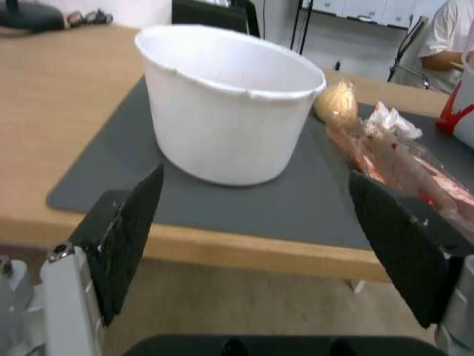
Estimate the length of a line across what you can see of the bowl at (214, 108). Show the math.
True span ~ 21.8 cm
Edge pixels: (192, 175), (240, 32)
Apparent span = sqrt((240 - 192)**2 + (175 - 32)**2) = 151 px
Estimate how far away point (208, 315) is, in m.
1.017
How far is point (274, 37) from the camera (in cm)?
277.3
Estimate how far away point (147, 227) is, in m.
0.111
